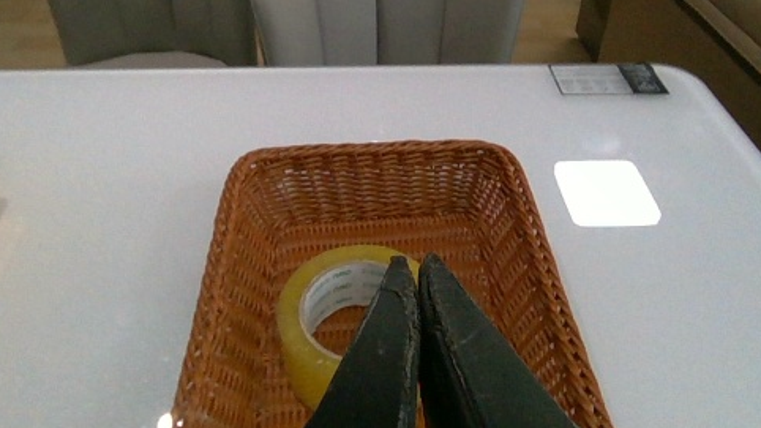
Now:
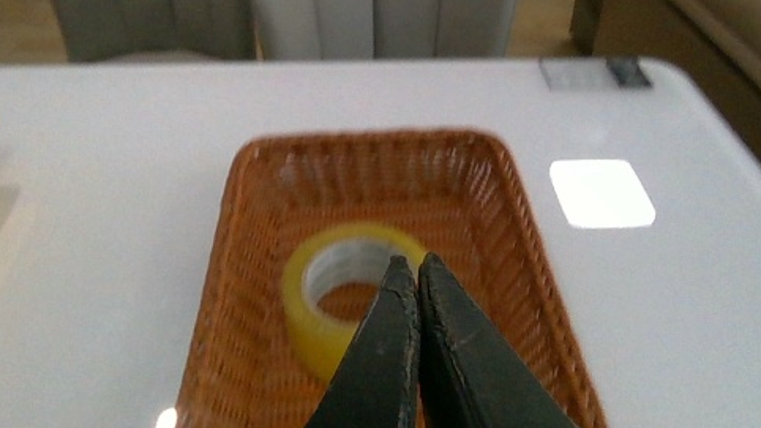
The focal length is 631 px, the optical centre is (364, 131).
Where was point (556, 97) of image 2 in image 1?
[567, 104]
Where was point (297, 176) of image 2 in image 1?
[296, 189]
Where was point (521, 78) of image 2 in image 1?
[531, 84]
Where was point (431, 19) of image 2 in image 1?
[436, 20]
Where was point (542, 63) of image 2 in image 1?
[552, 69]
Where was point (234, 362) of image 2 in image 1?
[226, 396]
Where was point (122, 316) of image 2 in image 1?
[110, 341]
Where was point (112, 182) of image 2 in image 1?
[103, 194]
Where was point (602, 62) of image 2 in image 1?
[614, 68]
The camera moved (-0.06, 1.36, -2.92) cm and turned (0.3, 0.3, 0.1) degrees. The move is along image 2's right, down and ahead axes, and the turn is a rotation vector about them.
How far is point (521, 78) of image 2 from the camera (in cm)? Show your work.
Match in image 1: (531, 84)
Lens distortion: small
Corrected for the turn = (531, 84) rotated by (-0.3, -0.3, -0.1) degrees = (527, 87)
Parallax in y = 87 - 78 = 9 px, too small to triangulate
Estimated depth ≈ 80.6 cm
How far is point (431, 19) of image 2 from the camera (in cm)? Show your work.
Match in image 1: (436, 20)
Lens distortion: small
Corrected for the turn = (436, 20) rotated by (-0.3, -0.3, -0.1) degrees = (432, 23)
Parallax in y = 23 - 19 = 4 px, too small to triangulate
Estimated depth ≈ 114.5 cm
